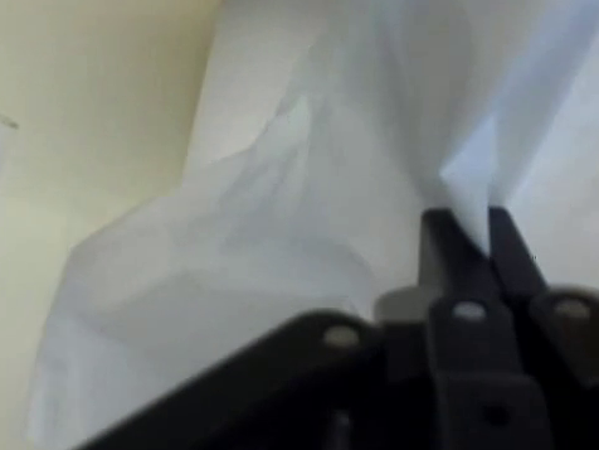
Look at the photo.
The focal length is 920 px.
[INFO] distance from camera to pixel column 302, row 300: 179 mm
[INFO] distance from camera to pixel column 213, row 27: 265 mm
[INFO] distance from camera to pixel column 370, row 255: 175 mm
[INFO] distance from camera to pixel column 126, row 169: 285 mm
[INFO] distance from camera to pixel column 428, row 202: 167 mm
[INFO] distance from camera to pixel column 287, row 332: 122 mm
